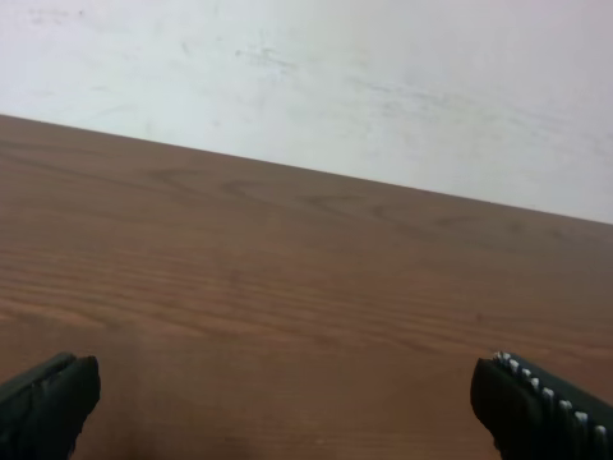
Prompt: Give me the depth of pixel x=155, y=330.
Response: Roughly 0.301 m from the viewpoint.

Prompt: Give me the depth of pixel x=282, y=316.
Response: Roughly 0.351 m from the viewpoint.

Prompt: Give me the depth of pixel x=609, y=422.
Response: Roughly 0.066 m from the viewpoint.

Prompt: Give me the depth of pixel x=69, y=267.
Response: Roughly 0.328 m from the viewpoint.

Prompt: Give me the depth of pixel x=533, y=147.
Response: Roughly 0.661 m from the viewpoint.

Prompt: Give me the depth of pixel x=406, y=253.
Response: Roughly 0.497 m from the viewpoint.

